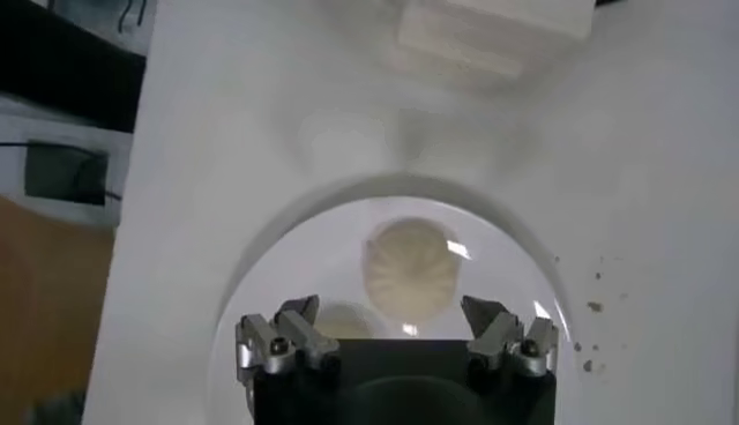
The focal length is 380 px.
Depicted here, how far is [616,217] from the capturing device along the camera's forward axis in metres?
0.366

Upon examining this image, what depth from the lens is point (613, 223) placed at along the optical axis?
0.365 m

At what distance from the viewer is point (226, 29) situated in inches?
13.41

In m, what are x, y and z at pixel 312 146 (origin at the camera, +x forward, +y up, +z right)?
(0.340, 0.063, -0.055)

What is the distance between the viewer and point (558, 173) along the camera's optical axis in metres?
0.362

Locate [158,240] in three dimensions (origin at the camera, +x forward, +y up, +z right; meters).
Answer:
(0.323, -0.020, -0.182)

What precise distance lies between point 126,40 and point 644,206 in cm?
108.1

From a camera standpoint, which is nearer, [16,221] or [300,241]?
[300,241]

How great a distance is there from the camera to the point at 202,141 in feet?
1.088

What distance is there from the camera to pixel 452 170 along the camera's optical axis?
35.1cm

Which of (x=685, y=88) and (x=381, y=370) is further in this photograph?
(x=685, y=88)

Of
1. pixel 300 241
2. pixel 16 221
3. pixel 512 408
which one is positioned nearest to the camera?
pixel 512 408

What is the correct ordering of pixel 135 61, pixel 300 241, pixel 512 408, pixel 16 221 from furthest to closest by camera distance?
pixel 16 221 > pixel 135 61 > pixel 300 241 > pixel 512 408

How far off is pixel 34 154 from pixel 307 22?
85.2 cm

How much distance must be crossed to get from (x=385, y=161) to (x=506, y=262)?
14.1 centimetres

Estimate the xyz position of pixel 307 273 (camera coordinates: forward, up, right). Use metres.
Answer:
(0.326, -0.048, -0.056)

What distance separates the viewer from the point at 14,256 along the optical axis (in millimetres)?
958

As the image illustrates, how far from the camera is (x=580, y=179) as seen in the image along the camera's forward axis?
0.364 m

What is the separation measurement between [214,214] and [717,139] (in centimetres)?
49.3

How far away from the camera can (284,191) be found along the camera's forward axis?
1.100ft

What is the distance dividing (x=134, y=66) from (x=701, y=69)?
0.979 m

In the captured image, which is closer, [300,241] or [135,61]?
[300,241]

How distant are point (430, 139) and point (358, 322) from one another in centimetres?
17.6
